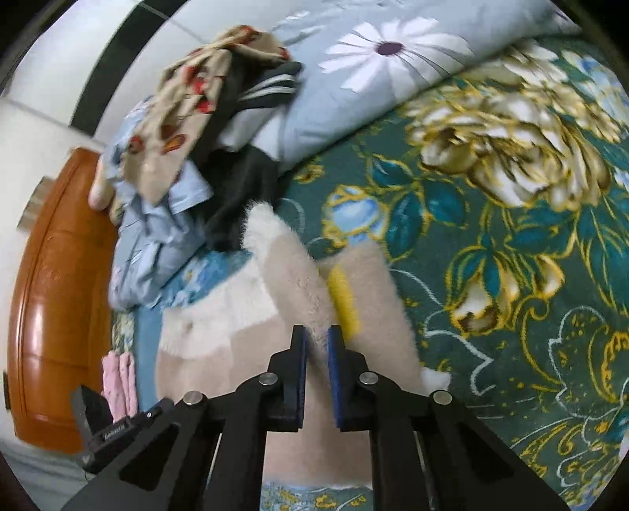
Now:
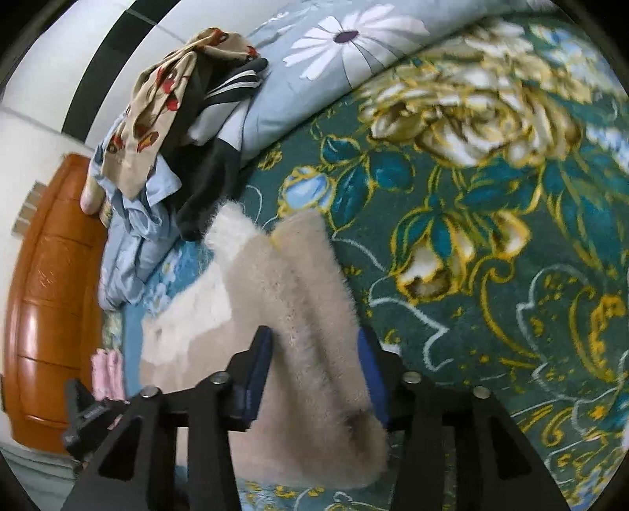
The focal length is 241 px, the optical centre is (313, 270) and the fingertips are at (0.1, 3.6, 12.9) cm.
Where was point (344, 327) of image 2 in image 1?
[401, 353]
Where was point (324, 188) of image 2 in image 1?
[376, 213]
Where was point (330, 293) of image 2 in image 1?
[388, 321]
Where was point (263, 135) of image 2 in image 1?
[304, 148]
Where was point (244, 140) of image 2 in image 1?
[283, 150]
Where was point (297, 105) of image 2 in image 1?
[340, 118]
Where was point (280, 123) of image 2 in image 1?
[323, 136]
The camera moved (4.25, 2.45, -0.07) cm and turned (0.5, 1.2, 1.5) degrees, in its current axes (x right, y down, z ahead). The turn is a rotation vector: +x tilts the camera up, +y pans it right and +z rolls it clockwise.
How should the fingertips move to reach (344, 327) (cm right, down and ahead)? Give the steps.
Match in image 1: (401, 353)
Lens distortion: too large to triangulate
Estimated depth ≈ 13.9 cm
Right of the camera = (x - centre x) * depth / focal length = (344 - 313) * 13.9 / 241 = 1.8 cm
Down from the camera = (y - centre y) * depth / focal length = (327 - 270) * 13.9 / 241 = 3.3 cm
Offset = (right, down, depth) - fingertips = (1.8, 3.3, 13.9) - (0.1, 3.6, 12.9) = (1.7, -0.3, 1.0) cm
If I closed now, would that point be between the fingertips? maybe
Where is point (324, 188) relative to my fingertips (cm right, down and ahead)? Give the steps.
Match in image 1: (376, 213)
Lens distortion: small
Without the rotation = (376, 213) rotated by (-0.5, -1.2, -1.5) degrees = (369, 214)
Shift in x = 369 - 324 = 45 px
Pixels from centre = 369 - 313 = 56 px
Depth = (focal length * move right - pixels from centre * move ahead) / shift = (241 * 4.25 - 56 * (-0.07)) / 45 = (1024.25 - (-3.92)) / 45 = 1028.17 / 45 = 22.8 cm
Right of the camera ≈ 1.1 cm
Down from the camera ≈ -8.0 cm
Offset = (right, down, depth) - fingertips = (1.1, -8.0, 22.8) - (0.1, 3.6, 12.9) = (1.0, -11.6, 9.9) cm
If I closed now, would that point be between the fingertips? no
